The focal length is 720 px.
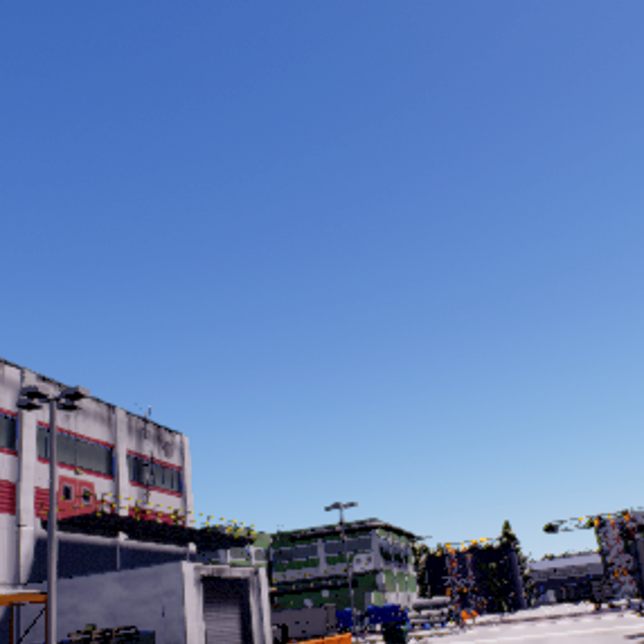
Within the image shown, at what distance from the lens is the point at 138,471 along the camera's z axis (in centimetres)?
4234

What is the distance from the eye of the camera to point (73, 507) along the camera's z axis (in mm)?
32421

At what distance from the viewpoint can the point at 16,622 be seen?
29.5m

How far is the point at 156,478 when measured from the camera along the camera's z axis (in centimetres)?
4416

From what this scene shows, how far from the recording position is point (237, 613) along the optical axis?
108ft

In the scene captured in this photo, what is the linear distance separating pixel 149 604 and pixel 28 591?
5345 millimetres

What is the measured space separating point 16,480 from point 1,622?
6.16 meters

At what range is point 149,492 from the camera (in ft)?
140

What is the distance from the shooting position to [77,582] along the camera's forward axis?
96.9ft

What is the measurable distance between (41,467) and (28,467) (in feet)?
4.18

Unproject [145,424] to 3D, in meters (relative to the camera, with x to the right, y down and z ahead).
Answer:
(-10.99, 6.55, 43.61)

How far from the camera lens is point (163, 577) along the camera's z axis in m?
28.2

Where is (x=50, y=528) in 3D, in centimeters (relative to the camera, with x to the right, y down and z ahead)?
(-840, 646, 2148)

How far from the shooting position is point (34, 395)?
22.4m

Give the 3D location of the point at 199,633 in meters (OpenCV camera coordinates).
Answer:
(-5.10, 12.93, 28.52)
